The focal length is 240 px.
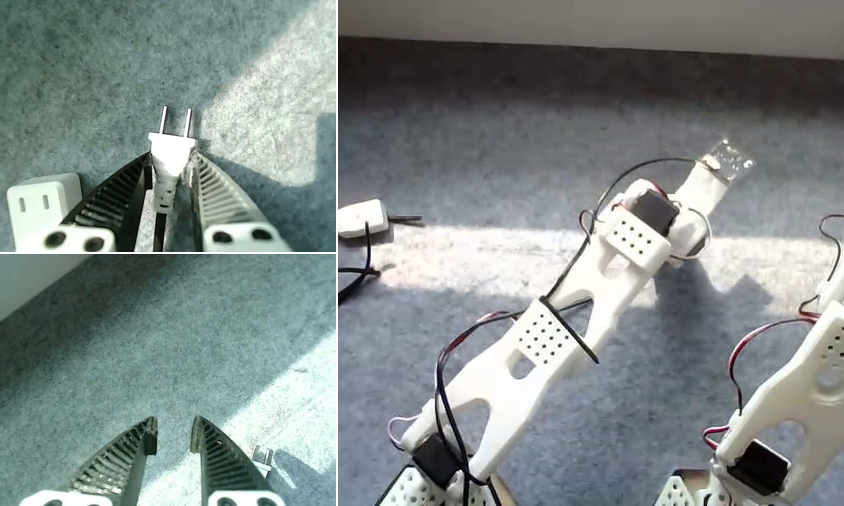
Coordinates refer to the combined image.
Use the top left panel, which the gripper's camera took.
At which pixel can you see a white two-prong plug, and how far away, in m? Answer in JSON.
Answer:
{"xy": [170, 147], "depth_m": 0.122}

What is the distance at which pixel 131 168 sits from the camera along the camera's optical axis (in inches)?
4.48

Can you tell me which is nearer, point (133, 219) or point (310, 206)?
point (133, 219)

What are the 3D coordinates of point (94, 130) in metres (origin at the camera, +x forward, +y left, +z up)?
(0.133, 0.041, -0.003)

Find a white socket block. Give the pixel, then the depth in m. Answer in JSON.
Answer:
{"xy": [45, 201], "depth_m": 0.114}

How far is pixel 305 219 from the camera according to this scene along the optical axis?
0.408ft

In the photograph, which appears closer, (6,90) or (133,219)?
(133,219)

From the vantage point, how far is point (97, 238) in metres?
0.073

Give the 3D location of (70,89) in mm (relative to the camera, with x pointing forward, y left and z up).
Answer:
(134, 55, 20)

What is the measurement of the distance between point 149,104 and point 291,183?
0.282 feet

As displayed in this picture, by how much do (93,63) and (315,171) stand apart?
0.132m

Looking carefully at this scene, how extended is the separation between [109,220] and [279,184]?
0.089 meters

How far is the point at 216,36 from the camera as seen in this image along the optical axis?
12.6cm

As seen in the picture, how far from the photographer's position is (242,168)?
0.126 metres

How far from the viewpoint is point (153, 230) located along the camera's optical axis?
0.428 feet

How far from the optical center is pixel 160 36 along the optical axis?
0.422 feet

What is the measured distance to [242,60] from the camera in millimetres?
125

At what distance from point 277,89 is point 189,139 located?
0.053 meters
